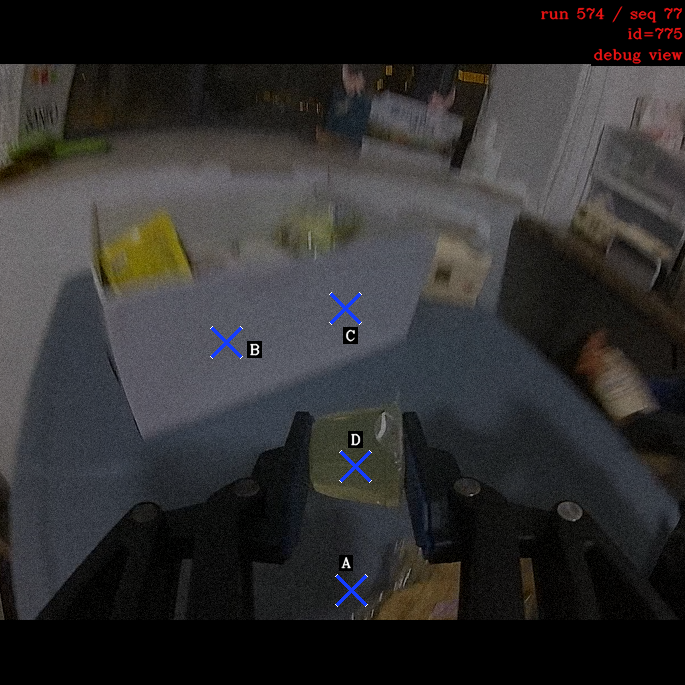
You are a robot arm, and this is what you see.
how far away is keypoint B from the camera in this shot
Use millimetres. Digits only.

218

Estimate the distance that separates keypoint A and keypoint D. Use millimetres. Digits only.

121

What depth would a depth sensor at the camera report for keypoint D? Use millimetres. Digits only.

110

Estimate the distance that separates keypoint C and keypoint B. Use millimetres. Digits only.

103

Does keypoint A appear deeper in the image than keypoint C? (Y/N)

N

